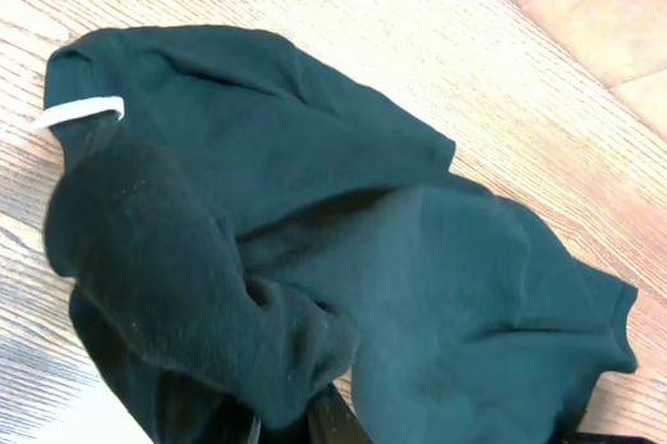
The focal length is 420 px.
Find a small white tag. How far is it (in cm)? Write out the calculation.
Pixel: (82, 108)
Edge pixels: (39, 115), (123, 106)
Size in pixels = sqrt((123 - 39)^2 + (115 - 106)^2) = 84 px
Physical size ≈ 5.1 cm
Distance from the camera = focal length * physical size / size in pixels = 420 * 5.1 / 84 = 25.5 cm
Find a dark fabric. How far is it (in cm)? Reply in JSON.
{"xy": [281, 250], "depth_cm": 30.3}
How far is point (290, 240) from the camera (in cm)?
30.6
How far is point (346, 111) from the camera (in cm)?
33.0
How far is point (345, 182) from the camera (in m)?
0.326
